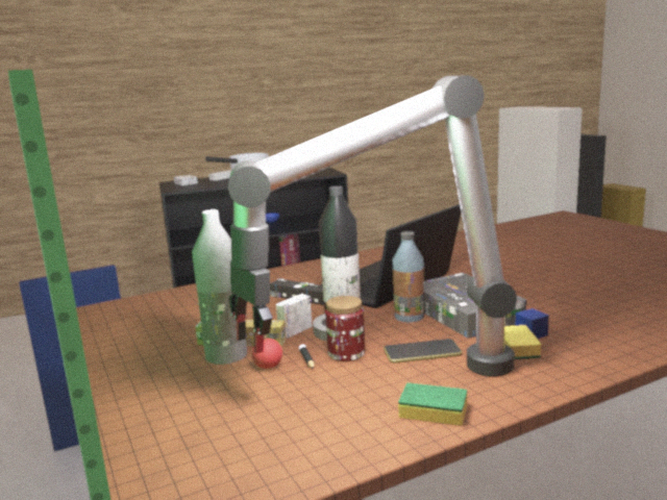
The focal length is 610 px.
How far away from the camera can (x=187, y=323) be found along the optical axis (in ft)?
4.81

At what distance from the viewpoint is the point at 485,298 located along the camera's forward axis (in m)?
1.09

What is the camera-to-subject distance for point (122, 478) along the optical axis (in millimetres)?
896

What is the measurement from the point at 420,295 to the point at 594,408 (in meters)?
1.40

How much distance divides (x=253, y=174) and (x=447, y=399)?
0.49 metres

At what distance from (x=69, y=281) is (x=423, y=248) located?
3.510 feet

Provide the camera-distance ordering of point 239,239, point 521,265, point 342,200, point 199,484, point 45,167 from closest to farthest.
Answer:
point 45,167, point 199,484, point 239,239, point 342,200, point 521,265

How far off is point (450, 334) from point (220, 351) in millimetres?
494

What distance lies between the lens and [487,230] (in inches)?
41.94

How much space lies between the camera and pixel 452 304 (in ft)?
4.39

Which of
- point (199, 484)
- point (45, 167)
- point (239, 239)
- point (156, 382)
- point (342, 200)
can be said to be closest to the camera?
point (45, 167)

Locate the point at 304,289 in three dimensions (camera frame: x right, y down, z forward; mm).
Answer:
(-73, 100, 1551)

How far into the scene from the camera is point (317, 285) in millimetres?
1569

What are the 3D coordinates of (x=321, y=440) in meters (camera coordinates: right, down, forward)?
(-0.019, 0.302, 0.963)

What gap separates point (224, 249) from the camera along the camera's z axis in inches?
46.83

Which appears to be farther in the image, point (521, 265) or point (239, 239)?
point (521, 265)

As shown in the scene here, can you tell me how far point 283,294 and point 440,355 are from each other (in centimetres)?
52.2

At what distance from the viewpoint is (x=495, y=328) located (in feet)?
3.67

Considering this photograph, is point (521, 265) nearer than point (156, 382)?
No

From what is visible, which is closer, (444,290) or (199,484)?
(199,484)

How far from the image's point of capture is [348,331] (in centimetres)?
119.9

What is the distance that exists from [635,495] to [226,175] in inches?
77.29

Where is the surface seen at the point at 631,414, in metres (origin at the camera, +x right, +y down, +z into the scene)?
(1.149, 0.634, 2.338)
